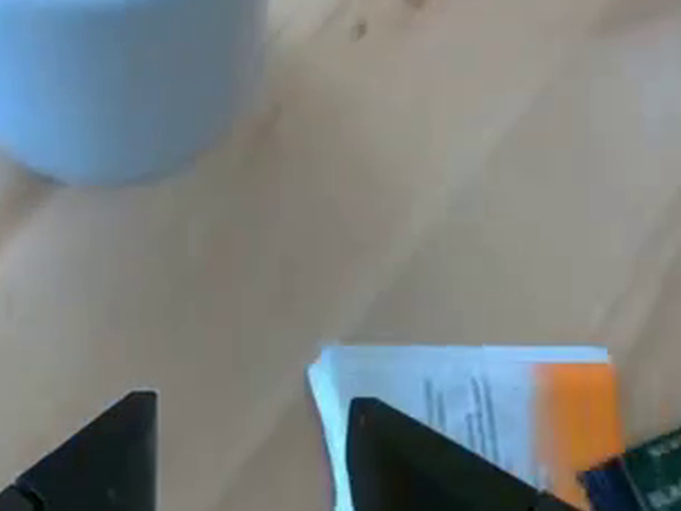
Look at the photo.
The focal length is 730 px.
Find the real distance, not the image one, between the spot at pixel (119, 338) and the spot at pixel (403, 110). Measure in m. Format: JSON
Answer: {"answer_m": 0.105}
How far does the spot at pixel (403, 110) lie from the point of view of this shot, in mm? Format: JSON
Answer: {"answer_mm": 221}
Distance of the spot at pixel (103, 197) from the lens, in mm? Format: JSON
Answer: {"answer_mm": 193}
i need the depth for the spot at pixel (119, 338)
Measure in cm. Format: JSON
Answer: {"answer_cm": 17.9}
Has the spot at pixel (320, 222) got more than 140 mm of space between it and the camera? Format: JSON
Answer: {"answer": true}
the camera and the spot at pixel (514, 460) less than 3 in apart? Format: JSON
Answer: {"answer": false}
